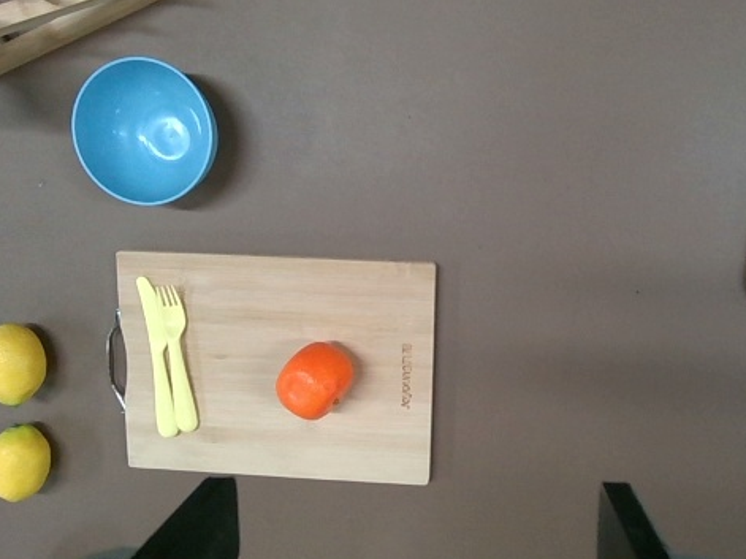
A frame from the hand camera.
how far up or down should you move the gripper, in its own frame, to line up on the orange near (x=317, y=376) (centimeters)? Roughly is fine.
down: 6 centimeters
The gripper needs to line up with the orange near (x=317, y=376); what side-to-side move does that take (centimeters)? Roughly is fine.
left: 12 centimeters
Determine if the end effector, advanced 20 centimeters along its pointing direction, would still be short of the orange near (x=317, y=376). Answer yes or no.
yes
